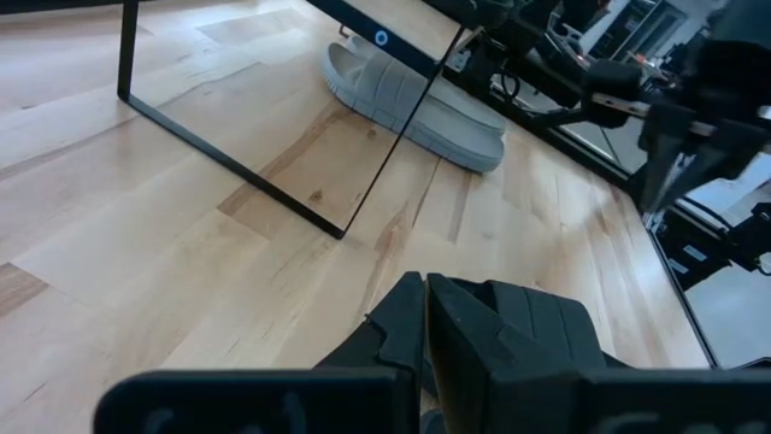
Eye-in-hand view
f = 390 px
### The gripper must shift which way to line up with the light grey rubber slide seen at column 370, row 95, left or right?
left

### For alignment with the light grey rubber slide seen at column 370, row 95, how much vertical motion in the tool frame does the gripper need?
up: 3.6 cm

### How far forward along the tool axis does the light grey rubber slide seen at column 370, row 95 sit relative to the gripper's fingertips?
approximately 41.7 cm

